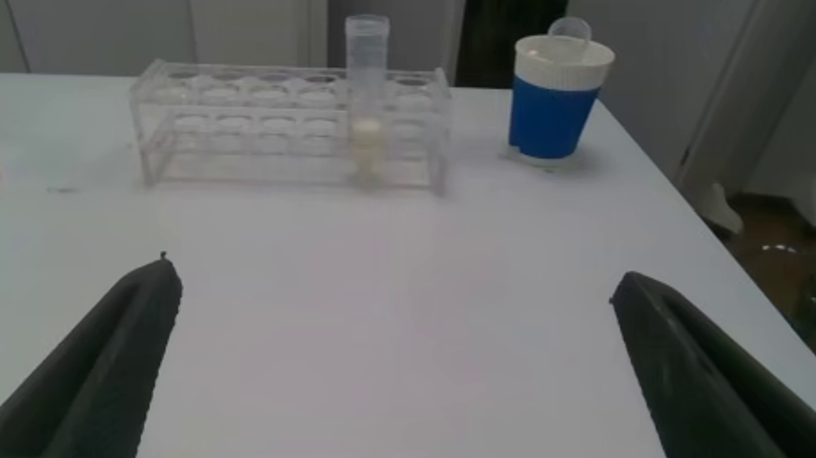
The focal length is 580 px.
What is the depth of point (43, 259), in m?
0.381
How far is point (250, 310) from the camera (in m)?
0.347
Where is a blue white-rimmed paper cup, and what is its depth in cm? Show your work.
Position in the image: (556, 88)
Edge pixels: (513, 98), (592, 103)
Size in pixels = sqrt((592 - 513)^2 + (103 - 98)^2) = 79 px
True size ≈ 6.2 cm
Depth = focal length * true size / size in pixels = 580 * 6.2 / 79 = 45.5 cm
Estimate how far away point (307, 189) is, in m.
0.456
